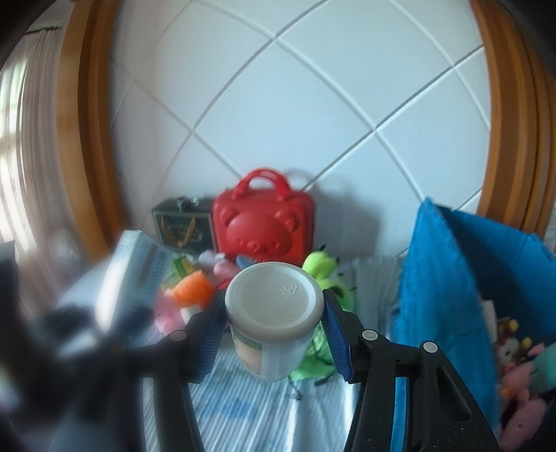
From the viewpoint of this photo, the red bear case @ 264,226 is fifty-seven centimetres away.
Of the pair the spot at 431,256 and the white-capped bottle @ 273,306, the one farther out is the spot at 431,256.
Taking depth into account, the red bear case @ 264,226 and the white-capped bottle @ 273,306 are forty-eight centimetres apart.
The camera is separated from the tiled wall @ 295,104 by fifty-four centimetres.
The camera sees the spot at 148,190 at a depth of seventy-nine centimetres.
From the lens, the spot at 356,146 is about fifty-six centimetres away.
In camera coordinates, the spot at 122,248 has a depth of fifteen centimetres.
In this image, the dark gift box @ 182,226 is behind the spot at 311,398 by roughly thirty-seven centimetres.
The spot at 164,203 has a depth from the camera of seventy-three centimetres.
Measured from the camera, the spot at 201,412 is twenty-eight centimetres away.
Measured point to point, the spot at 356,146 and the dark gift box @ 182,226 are sixty-one centimetres apart.
